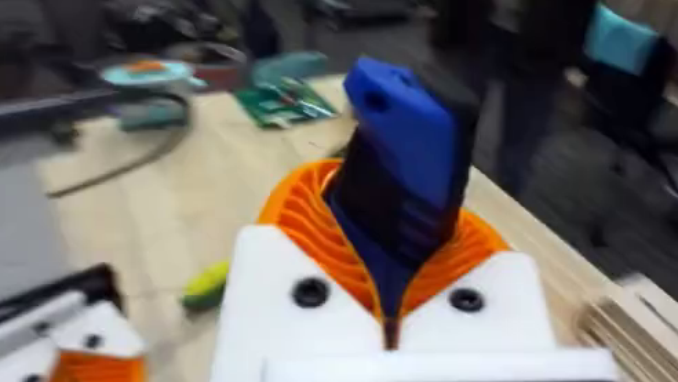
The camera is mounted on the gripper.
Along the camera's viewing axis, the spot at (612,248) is 2.03 metres out.
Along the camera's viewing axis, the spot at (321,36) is 3.66 metres out.
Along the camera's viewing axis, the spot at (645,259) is 1.99 metres out.
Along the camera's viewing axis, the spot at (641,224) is 2.18 metres out.
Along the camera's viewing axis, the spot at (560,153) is 2.62 metres out.
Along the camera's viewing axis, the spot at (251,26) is 2.39 metres out.
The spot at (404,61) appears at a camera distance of 3.43 metres.
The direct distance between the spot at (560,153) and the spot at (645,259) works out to 0.79 metres.
